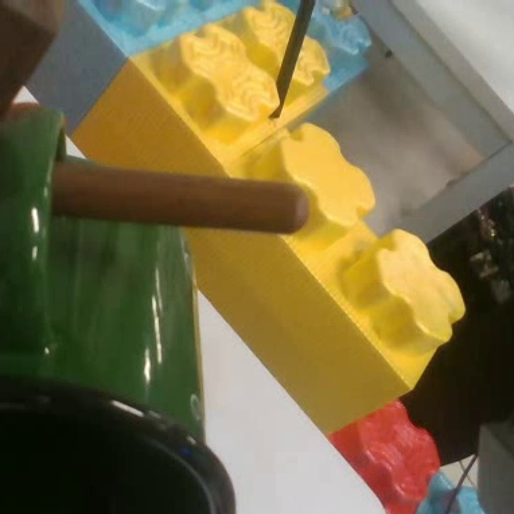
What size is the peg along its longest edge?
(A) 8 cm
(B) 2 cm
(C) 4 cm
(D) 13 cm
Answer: (C) 4 cm
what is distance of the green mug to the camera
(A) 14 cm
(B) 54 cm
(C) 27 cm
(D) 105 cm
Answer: (A) 14 cm
